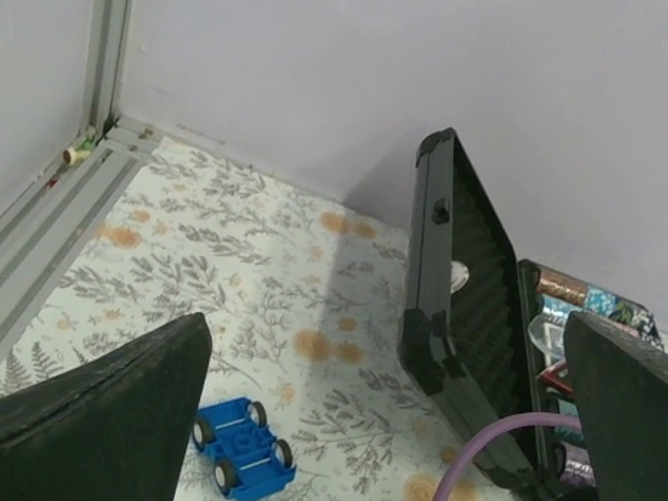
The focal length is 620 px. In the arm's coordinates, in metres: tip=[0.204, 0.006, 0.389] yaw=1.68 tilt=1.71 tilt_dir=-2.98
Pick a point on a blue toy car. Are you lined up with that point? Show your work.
Blue toy car: at (233, 440)
Spot straight below the gripper: below the picture
Error right in the picture ≈ 0.015 m
Error up in the picture ≈ 0.169 m
Picture right, in the arm's axes = (cos(yaw), sin(yaw)) = (cos(1.68), sin(1.68)) = (-0.109, 0.994)
Picture up, in the arm's axes = (-sin(yaw), cos(yaw)) = (-0.994, -0.109)
Move = error right * picture right + error up * picture up = 0.015 * (-0.109, 0.994) + 0.169 * (-0.994, -0.109) = (-0.170, -0.004) m
Target = tip + move = (0.204, 0.006) + (-0.170, -0.004) = (0.034, 0.002) m
Length of the move = sqrt((-0.170)^2 + (-0.004)^2) = 0.170 m
Lined up (within 0.02 m)? 0.170 >= 0.02, so no
